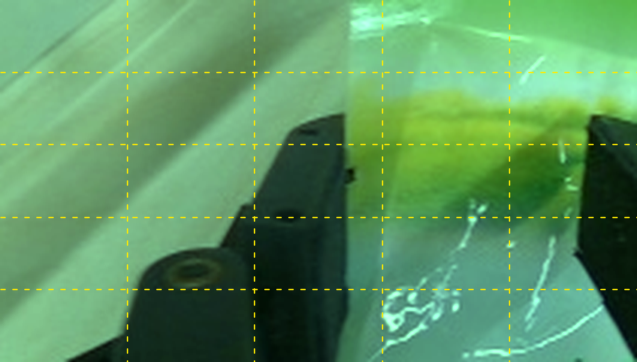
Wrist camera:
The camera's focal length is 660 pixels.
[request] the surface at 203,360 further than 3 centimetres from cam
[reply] yes
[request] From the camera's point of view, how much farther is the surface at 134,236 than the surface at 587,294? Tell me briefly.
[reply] Estimated 3.5 centimetres.
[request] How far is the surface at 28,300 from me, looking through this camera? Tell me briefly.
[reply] Around 12.8 centimetres.
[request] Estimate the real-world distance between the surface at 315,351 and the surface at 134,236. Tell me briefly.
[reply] About 6.2 centimetres, straight-line.
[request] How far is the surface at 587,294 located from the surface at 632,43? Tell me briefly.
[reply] Roughly 5.0 centimetres in a straight line.
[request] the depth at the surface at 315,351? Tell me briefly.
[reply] Estimated at 8.0 centimetres.
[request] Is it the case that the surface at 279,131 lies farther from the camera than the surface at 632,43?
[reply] yes
